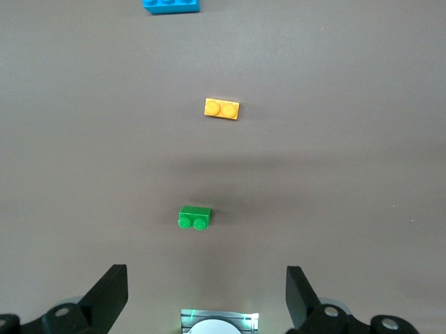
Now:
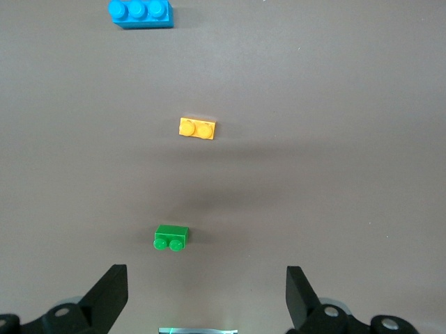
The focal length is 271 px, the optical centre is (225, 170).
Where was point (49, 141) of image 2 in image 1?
[81, 123]
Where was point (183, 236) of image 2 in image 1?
[207, 216]
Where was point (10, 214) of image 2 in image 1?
[45, 194]
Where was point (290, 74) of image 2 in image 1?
[313, 55]
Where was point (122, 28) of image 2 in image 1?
[152, 14]
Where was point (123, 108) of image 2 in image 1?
[151, 91]
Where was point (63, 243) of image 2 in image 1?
[92, 223]
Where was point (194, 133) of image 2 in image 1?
[218, 113]
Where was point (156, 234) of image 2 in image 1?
[180, 214]
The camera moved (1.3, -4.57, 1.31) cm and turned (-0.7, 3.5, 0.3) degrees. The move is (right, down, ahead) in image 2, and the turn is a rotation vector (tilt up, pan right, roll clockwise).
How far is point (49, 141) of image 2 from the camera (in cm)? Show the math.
Same point in image 1: (81, 123)
Lens distortion: small
Corrected for the turn = (81, 123) rotated by (0.7, -3.5, -0.3) degrees = (58, 119)
Shift in y = 119 − 141 = -22 px
Pixels from centre = 119 − 170 = -51 px
Depth = (focal length × move down − pixels from centre × move ahead) / shift = (271 × (-4.57) − (-51) × 1.31) / (-22) = (-1238.47 − (-66.81)) / (-22) = -1171.66 / (-22) = 53.3 cm
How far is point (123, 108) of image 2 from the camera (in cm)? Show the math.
Same point in image 1: (151, 91)
Lens distortion: small
Corrected for the turn = (151, 91) rotated by (0.7, -3.5, -0.3) degrees = (132, 86)
Shift in y = 86 − 108 = -22 px
Pixels from centre = 86 − 170 = -84 px
Depth = (focal length × move down − pixels from centre × move ahead) / shift = (271 × (-4.57) − (-84) × 1.31) / (-22) = (-1238.47 − (-110.04)) / (-22) = -1128.43 / (-22) = 51.3 cm
